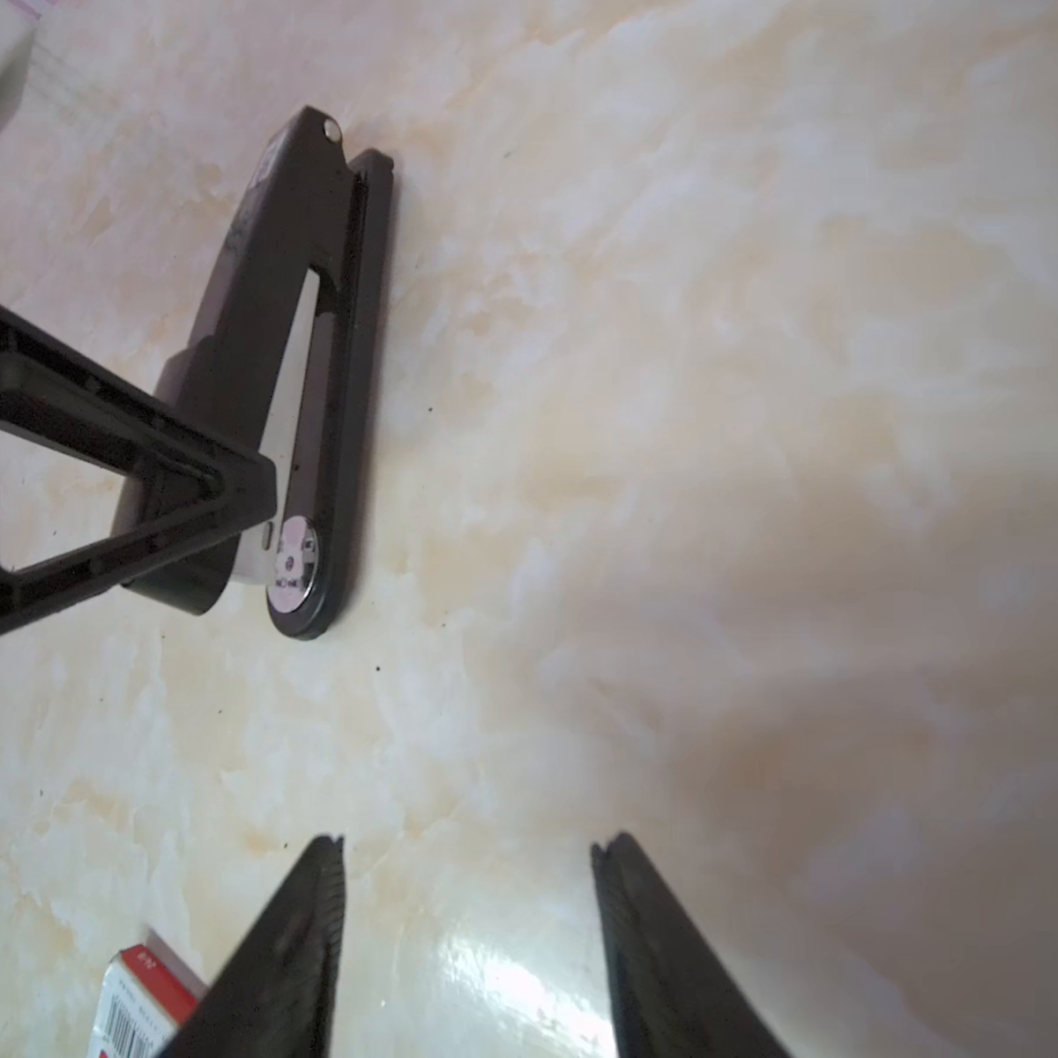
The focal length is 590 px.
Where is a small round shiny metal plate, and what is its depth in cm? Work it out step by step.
Location: (297, 545)
Edge pixels: (284, 612), (305, 518)
Span in pixels = sqrt((305 - 284)^2 + (612 - 518)^2) = 96 px
True span: about 2.8 cm
Depth = focal length * true span / span in pixels = 590 * 2.8 / 96 = 17.2 cm
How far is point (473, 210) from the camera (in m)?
0.186
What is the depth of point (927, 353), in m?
0.114
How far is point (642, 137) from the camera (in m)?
0.157
